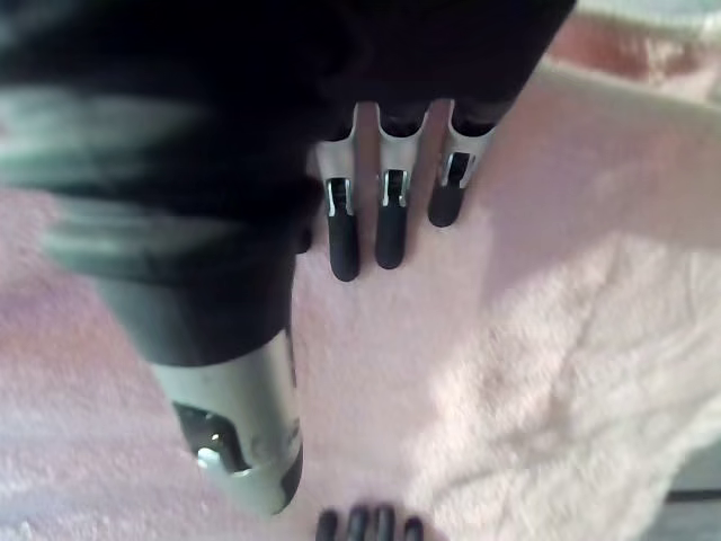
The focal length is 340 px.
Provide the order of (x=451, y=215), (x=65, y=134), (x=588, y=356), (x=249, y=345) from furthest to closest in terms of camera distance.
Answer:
(x=588, y=356), (x=451, y=215), (x=249, y=345), (x=65, y=134)

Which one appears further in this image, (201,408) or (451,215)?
(451,215)

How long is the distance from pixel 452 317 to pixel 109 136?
0.500 feet

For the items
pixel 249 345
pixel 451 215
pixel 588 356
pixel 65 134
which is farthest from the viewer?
pixel 588 356

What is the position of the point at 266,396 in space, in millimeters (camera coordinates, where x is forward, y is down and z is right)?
(69, 23, -17)

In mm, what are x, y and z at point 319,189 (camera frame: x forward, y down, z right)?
(66, -18, -6)

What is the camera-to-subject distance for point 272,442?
0.248 ft

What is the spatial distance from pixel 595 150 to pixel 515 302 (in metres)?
0.076

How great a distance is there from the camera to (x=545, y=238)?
0.161 metres

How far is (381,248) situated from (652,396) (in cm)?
18.1

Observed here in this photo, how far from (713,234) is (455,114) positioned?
16.7 cm

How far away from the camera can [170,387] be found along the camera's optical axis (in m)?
0.062

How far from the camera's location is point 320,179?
0.407 ft

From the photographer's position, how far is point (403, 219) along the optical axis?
142 millimetres

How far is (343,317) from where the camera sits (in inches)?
6.40

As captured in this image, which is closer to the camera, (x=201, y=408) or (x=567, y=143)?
(x=201, y=408)

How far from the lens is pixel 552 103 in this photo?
144 millimetres

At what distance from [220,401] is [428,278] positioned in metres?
0.117

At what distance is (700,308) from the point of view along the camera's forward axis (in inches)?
6.92

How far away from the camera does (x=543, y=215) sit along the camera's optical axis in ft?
0.516

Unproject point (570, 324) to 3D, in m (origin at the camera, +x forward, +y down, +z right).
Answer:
(0.170, 0.021, 0.110)

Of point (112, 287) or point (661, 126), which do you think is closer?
point (112, 287)

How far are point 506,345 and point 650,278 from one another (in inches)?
3.16
